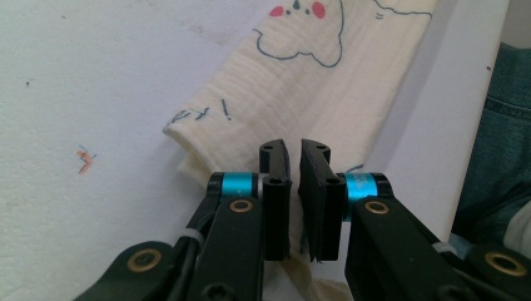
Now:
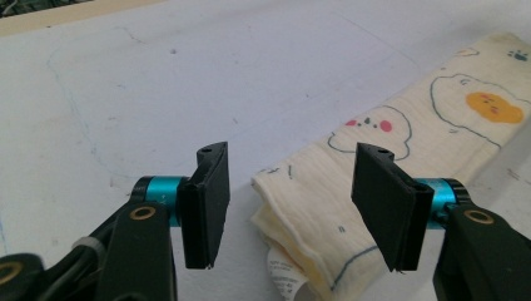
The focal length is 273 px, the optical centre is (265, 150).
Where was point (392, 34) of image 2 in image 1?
out of view
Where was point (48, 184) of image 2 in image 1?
out of view
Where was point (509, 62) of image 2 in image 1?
out of view
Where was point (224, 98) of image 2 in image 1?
out of view
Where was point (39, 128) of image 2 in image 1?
out of view
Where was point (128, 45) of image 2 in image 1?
out of view
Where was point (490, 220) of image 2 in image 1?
on the gripper
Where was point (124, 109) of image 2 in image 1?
out of view
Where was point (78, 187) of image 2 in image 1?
out of view
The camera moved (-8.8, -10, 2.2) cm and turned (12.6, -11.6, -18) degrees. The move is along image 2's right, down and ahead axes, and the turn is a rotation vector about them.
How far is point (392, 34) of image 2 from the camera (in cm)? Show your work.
Same point in image 1: out of view, so can't triangulate
Depth: about 30.1 cm
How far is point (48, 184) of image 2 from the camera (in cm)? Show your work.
Same point in image 1: out of view, so can't triangulate
Depth: about 15.8 cm
